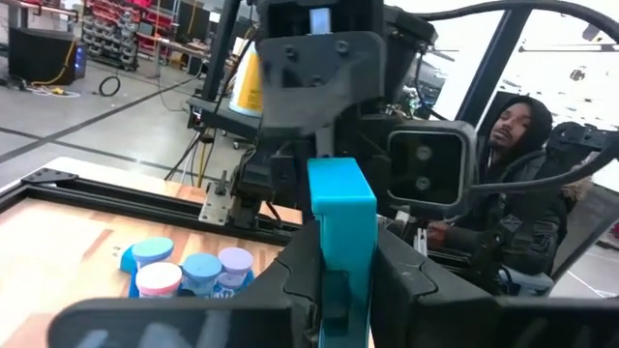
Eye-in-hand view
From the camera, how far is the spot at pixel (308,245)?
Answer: 82 mm.
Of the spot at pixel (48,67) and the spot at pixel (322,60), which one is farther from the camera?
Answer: The spot at pixel (48,67).
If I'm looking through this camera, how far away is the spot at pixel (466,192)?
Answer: 178 mm.
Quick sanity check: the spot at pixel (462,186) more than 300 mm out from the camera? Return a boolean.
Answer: False
